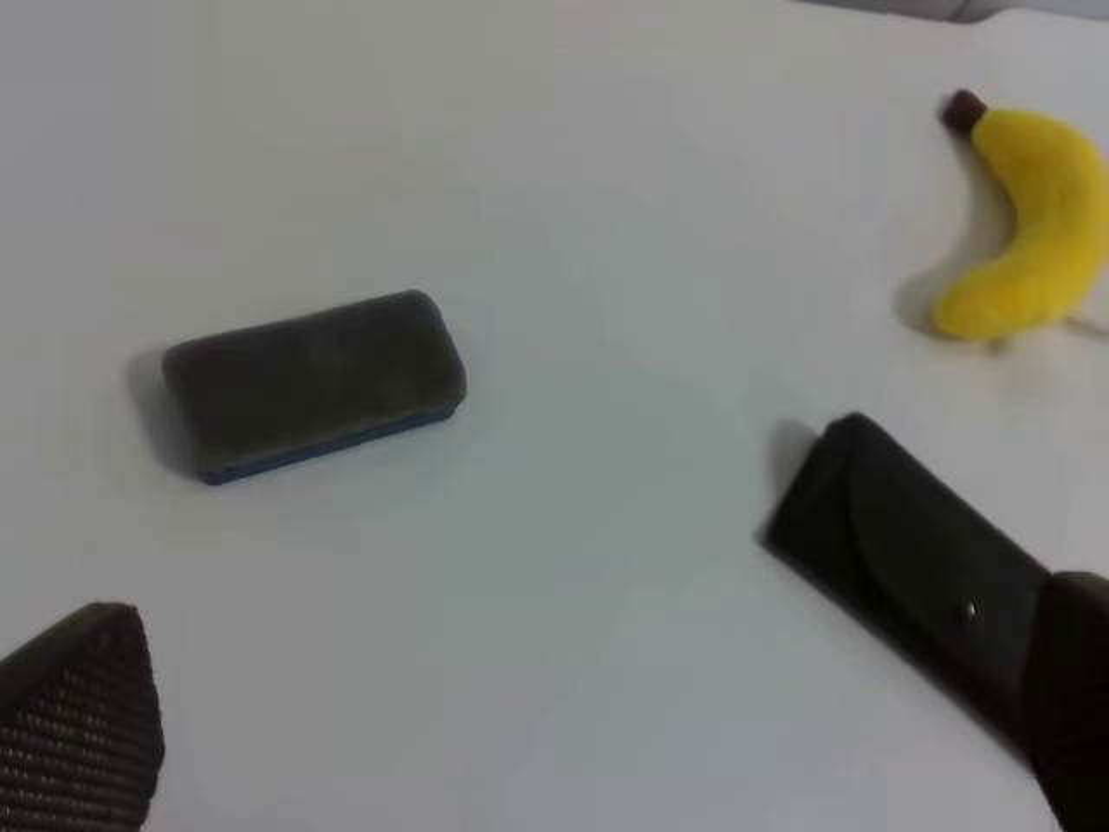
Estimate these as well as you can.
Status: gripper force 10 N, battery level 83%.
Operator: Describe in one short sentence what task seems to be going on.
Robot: A gripper seems to be positioned over a white table, perhaps to pick up one of the objects on it.
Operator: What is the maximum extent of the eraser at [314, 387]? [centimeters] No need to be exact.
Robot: About 11 cm.
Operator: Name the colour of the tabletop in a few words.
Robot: White or light grey
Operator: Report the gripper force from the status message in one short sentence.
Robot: The gripper force is 10 N.
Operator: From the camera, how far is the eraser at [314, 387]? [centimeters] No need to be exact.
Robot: About 41 cm.
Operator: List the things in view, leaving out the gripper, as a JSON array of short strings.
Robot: ["yellow banana", "dark eraser-like block", "black case", "white table"]
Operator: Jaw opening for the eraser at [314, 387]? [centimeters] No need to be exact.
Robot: About 6 cm.
